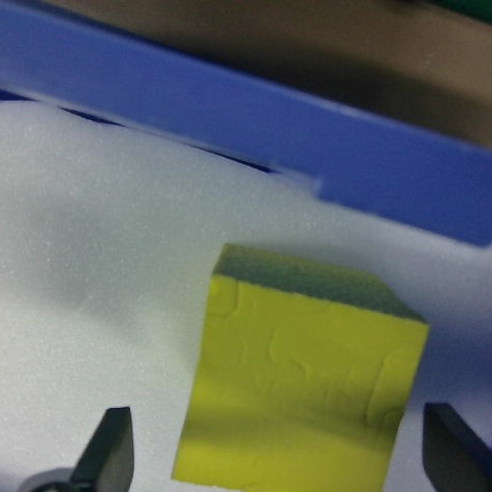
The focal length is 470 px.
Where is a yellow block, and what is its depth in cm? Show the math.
Position in the image: (303, 379)
Edge pixels: (196, 376), (400, 417)
Size in the image = √((400 − 196)² + (417 − 376)²) = 208 px
True size ≈ 6.0 cm
Depth = focal length × true size ÷ size in the image = 470 × 6.0 ÷ 208 = 13.6 cm
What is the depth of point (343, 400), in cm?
13.6
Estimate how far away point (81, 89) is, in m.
0.078
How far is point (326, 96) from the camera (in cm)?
20.4
